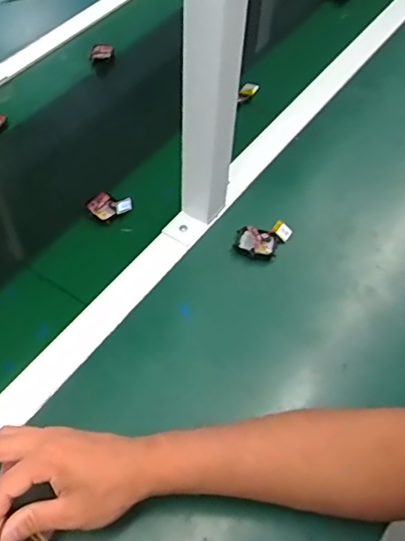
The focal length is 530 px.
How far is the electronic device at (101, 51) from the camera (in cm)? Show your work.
Edge pixels: (90, 52), (114, 52)
Physical size ≈ 4.1 cm
Size in the image = 114 - 90 = 24 px
Distance from the camera = focal length × physical size / size in the image = 530 × 4.1 / 24 = 90.5 cm
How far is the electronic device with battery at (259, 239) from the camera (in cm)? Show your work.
Edge pixels: (233, 245), (291, 236)
Physical size ≈ 6.8 cm
Size in the image = √((291 - 233)² + (245 - 236)²) = 59 px
Distance from the camera = focal length × physical size / size in the image = 530 × 6.8 / 59 = 61.1 cm
